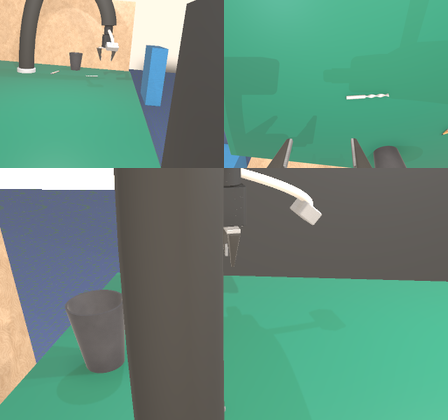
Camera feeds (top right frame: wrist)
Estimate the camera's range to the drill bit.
~21.7 centimeters
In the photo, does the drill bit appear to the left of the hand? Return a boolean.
false
